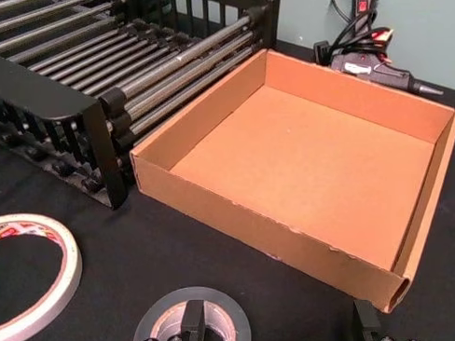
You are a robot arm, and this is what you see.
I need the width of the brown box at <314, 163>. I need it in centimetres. Just about 20.0cm.
